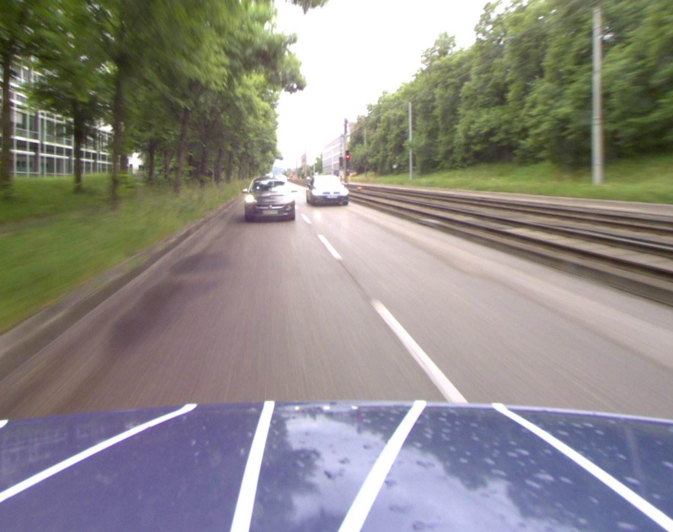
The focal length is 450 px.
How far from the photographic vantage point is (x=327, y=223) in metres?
14.6

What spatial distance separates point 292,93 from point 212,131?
6.41 metres

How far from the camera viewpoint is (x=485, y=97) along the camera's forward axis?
45.0m

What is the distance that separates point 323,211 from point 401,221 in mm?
4647

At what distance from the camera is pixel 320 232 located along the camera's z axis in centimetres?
1253

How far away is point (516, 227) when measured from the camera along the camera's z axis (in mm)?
13162

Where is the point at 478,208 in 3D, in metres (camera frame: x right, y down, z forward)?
(5.73, -2.47, 19.56)

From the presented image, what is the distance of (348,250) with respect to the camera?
988 cm

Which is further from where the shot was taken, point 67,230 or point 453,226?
point 453,226

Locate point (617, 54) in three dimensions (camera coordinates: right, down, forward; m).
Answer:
(16.51, -12.70, 27.49)

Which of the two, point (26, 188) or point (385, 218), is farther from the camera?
point (26, 188)

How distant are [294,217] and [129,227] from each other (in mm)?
8950

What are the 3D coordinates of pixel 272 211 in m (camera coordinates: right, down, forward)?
(-2.34, -1.89, 15.34)

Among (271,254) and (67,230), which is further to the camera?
(271,254)

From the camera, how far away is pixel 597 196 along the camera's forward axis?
1067 inches

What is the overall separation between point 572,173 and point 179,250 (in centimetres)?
3198

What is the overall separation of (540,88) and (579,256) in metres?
29.3

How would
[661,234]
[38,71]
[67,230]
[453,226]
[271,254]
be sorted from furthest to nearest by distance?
[38,71] → [453,226] → [661,234] → [271,254] → [67,230]

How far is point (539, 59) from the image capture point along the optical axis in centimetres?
3850

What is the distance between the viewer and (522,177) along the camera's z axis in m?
38.5

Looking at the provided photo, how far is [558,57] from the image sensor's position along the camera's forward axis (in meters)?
33.6

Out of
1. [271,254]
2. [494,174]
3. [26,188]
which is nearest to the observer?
[271,254]

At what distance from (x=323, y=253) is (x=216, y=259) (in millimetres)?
2199
